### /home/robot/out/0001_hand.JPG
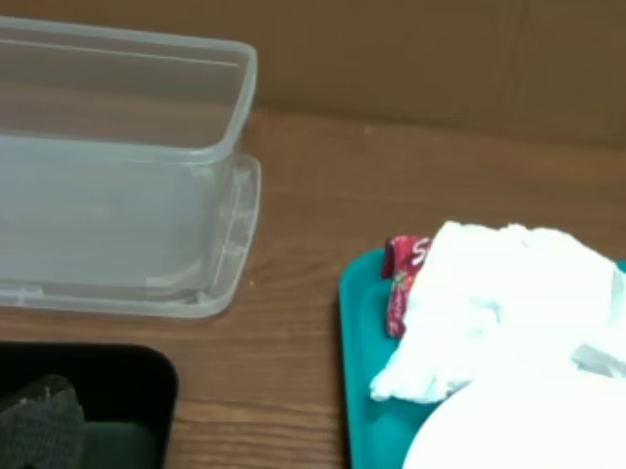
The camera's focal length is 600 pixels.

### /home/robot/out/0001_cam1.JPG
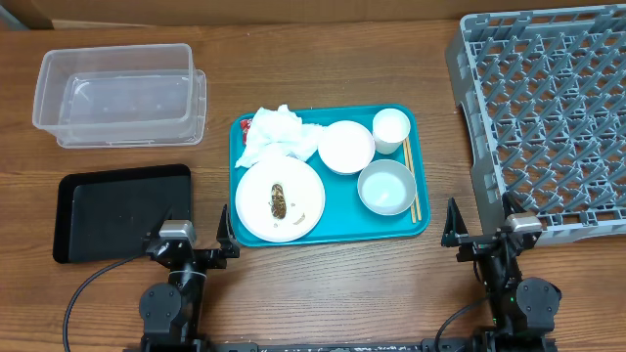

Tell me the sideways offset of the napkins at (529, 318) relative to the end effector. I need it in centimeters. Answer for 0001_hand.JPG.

Right 9.0 cm

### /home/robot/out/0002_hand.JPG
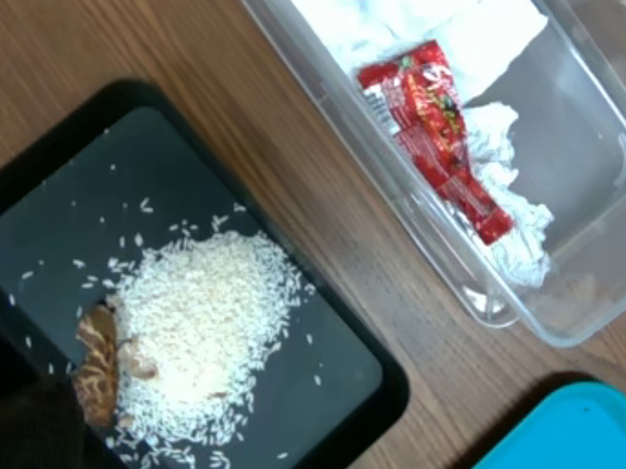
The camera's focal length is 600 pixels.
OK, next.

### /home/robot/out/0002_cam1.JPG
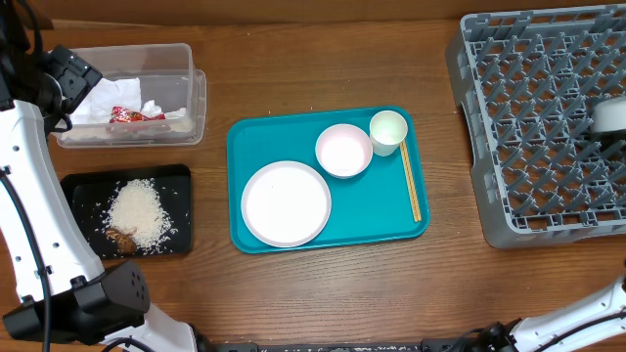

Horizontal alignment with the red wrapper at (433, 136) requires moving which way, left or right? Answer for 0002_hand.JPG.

Right

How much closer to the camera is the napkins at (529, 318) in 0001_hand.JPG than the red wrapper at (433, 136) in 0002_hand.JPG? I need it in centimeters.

5.4 cm

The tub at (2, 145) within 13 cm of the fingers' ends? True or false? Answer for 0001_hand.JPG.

False

